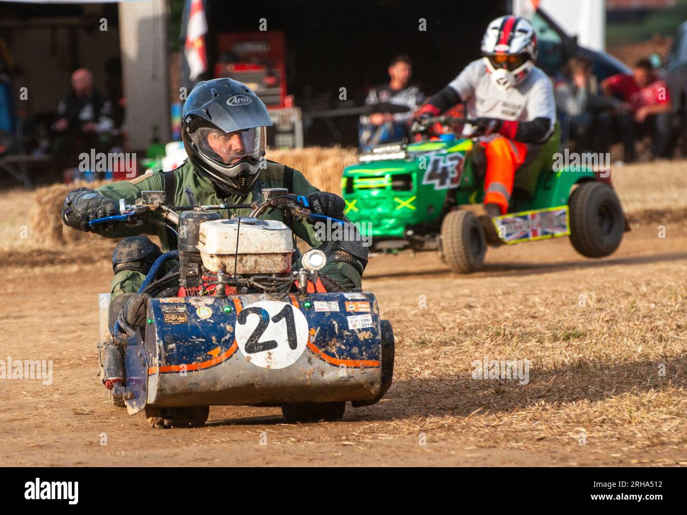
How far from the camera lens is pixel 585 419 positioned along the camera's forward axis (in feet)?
15.4

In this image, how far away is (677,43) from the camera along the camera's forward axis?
21.2 metres

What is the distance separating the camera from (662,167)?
59.7 feet

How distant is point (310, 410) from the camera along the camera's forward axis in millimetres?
4805

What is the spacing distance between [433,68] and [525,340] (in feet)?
45.6

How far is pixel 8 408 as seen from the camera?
5426 mm

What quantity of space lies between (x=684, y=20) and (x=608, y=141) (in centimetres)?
2576

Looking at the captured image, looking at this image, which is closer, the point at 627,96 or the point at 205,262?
the point at 205,262

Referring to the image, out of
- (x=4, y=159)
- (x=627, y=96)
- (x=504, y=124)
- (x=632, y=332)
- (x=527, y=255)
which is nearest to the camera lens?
(x=632, y=332)

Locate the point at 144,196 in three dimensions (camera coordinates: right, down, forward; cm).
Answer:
(-80, -24, 459)

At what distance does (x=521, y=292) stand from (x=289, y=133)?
30.2ft

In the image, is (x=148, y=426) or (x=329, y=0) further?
(x=329, y=0)

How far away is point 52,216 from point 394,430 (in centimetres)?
827

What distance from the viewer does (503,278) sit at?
9477 millimetres

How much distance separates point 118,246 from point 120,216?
1.54 feet

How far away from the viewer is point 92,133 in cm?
1644

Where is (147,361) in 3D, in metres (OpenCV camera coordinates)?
(-0.74, 0.39, 4.31)

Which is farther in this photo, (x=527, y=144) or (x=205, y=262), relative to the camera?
(x=527, y=144)

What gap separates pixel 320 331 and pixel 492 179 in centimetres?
548

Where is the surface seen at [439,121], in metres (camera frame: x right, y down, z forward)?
(0.79, -1.12, 9.45)

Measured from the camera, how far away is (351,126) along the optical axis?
1978cm

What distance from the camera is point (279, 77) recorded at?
61.5 feet

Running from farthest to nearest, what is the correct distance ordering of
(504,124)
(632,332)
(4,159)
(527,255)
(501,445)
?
(4,159)
(527,255)
(504,124)
(632,332)
(501,445)
